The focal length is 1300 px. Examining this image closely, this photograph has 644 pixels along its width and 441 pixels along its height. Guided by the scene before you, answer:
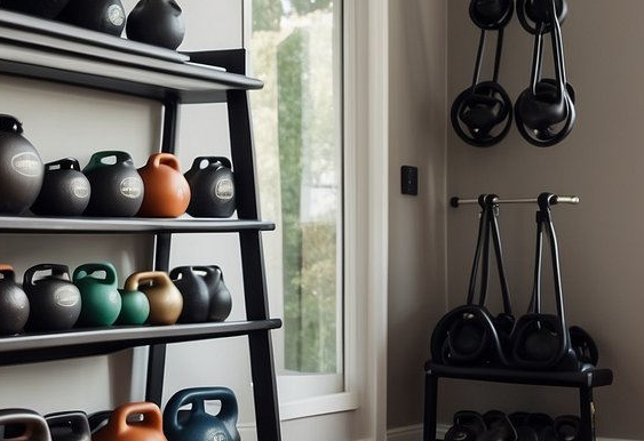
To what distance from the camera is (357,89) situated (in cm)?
500

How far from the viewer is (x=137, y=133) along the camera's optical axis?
3.91 metres

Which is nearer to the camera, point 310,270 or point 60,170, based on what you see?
point 60,170

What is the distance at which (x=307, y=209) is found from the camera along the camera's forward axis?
15.6ft

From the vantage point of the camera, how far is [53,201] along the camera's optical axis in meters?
3.23

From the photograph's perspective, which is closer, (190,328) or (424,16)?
(190,328)

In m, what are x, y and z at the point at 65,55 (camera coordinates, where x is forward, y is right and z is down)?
(3.26, -0.65, -0.42)

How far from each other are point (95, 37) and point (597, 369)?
7.66 feet

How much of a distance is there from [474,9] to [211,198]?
174 centimetres

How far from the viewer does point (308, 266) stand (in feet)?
15.6

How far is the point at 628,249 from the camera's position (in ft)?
16.5

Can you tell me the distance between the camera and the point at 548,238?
4.85 m

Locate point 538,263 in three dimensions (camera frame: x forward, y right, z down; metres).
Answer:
(4.83, 0.80, 0.16)

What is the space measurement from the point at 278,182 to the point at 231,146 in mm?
659

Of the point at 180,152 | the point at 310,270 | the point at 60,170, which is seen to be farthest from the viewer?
the point at 310,270

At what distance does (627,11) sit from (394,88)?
955mm

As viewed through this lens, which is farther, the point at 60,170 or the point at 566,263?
the point at 566,263

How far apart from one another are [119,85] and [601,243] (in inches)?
87.1

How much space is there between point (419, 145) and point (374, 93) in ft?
1.30

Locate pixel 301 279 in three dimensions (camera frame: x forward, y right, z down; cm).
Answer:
(470, -7, 21)

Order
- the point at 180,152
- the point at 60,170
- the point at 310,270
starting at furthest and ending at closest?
the point at 310,270, the point at 180,152, the point at 60,170

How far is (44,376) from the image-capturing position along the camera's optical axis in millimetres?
3592

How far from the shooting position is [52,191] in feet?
10.6
